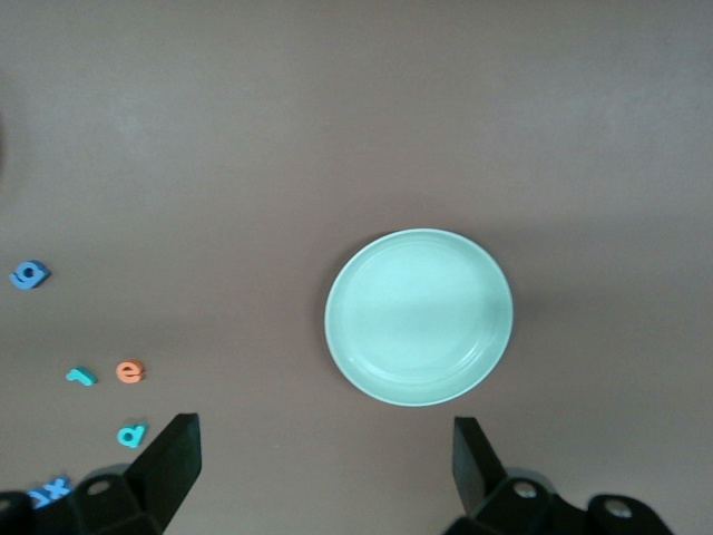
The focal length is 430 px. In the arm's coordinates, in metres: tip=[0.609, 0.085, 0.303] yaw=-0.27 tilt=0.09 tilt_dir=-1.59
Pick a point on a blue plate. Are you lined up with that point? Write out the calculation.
Blue plate: at (419, 312)
Spot straight below the gripper: (339, 270)
Error right in the image ≈ 0.086 m
Error up in the image ≈ -0.053 m
Image right, in the arm's axes = (cos(yaw), sin(yaw)) = (cos(-0.27), sin(-0.27)) = (0.964, -0.267)
Image up, in the arm's axes = (-sin(yaw), cos(yaw)) = (0.267, 0.964)
Move = error right × image right + error up × image up = 0.086 × (0.964, -0.267) + (-0.053) × (0.267, 0.964) = (0.069, -0.074) m
Target = tip + move = (0.609, 0.085) + (0.069, -0.074) = (0.678, 0.011) m
Distance to move = √(0.069² + (-0.074)²) = 0.101 m
Lined up (within 0.02 m)? 0.101 ≥ 0.02, so no
